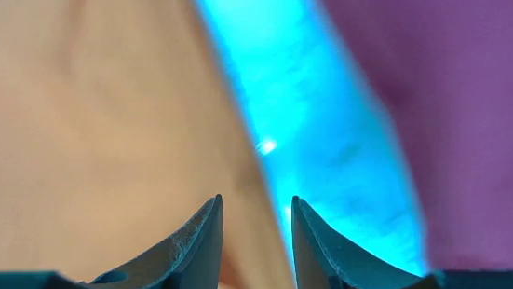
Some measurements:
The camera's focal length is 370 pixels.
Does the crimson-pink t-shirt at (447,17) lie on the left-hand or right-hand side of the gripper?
My answer: right.
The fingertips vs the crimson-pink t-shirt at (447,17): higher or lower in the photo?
In the photo, the fingertips appear lower than the crimson-pink t-shirt at (447,17).
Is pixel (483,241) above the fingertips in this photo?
No.
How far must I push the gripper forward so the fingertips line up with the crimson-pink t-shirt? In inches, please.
Approximately 1.0 inches.
